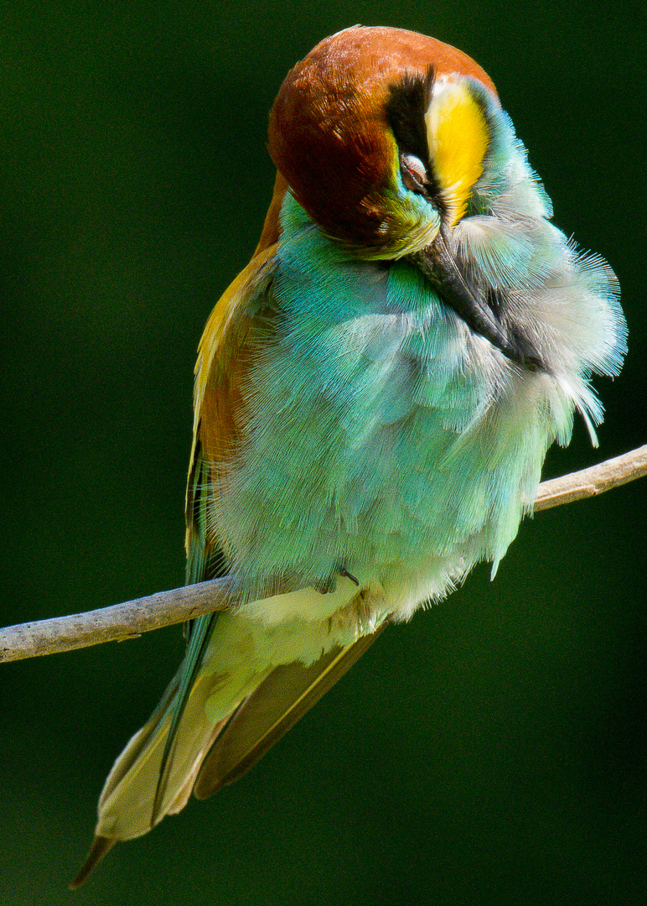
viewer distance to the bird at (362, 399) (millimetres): 261
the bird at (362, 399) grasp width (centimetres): 6.9
